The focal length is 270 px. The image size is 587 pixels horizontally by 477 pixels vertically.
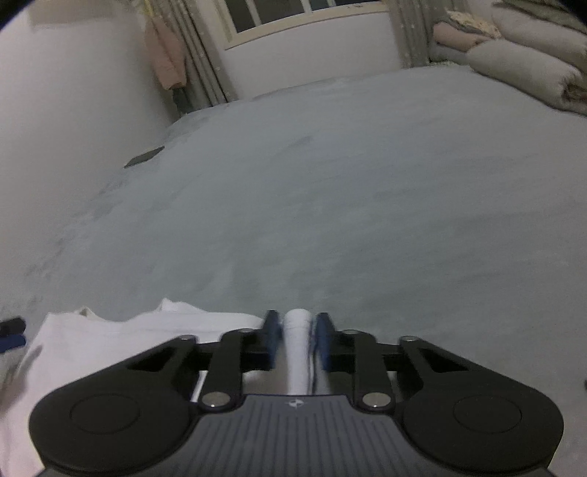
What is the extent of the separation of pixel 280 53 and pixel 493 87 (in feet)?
6.319

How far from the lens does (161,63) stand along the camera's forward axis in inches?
61.01

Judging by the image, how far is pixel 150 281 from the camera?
255mm

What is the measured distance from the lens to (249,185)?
35.1cm

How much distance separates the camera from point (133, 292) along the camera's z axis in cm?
25.0

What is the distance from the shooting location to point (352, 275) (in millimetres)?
188

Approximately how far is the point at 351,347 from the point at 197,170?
0.486 m

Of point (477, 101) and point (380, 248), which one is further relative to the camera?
point (477, 101)

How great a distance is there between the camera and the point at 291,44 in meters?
1.776

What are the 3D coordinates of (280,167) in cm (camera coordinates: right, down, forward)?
(-2.1, -12.1, 36.9)

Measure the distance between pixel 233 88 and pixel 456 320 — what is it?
2.470 metres

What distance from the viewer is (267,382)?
125 mm

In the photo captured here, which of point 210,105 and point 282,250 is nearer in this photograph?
point 282,250

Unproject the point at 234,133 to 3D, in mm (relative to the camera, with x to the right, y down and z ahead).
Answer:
(-153, -307, 631)

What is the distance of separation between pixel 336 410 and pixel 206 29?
8.596ft

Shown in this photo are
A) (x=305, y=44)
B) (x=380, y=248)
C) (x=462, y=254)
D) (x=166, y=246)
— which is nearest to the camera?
(x=462, y=254)

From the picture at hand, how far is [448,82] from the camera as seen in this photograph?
59.2 centimetres

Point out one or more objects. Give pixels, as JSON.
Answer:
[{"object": "shirt", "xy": [109, 352]}]
